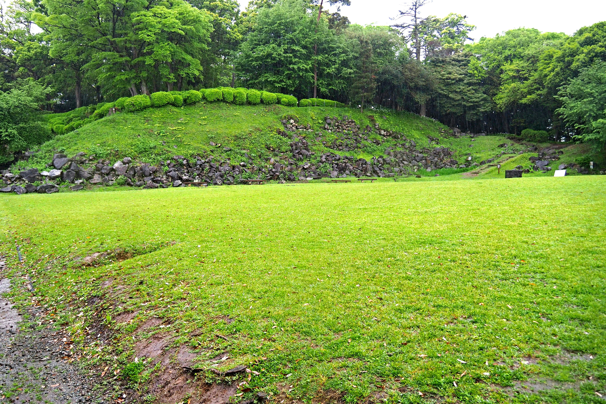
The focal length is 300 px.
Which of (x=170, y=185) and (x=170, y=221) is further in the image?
(x=170, y=185)

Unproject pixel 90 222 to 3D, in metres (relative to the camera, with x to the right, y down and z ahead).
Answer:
(-7.91, 0.76, 11.30)

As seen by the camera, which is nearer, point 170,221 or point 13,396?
point 13,396

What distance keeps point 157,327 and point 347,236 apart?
513 cm

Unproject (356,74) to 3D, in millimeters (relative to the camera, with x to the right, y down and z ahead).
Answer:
(6609, -15786, 37531)

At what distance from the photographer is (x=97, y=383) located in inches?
172

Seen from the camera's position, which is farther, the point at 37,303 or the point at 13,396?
the point at 37,303

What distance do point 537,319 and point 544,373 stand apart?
1110mm

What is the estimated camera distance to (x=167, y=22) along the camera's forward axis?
30.3m

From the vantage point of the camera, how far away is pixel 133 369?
445 centimetres

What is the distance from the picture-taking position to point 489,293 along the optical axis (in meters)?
5.21

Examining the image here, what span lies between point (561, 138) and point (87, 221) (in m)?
48.3

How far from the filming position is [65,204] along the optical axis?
15.1m

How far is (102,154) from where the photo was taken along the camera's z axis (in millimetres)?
23562

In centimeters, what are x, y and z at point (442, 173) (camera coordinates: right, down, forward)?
(1472, -302, 3195)

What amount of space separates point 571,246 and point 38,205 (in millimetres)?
21081

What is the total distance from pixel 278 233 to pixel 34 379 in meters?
5.91

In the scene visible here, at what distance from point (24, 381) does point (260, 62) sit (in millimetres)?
38107

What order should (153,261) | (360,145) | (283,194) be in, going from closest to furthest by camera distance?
1. (153,261)
2. (283,194)
3. (360,145)

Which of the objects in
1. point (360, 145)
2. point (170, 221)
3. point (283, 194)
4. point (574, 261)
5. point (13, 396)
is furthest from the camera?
point (360, 145)

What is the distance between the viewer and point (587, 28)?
31.2 meters

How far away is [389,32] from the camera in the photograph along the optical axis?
4016 centimetres

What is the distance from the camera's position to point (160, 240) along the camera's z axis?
356 inches
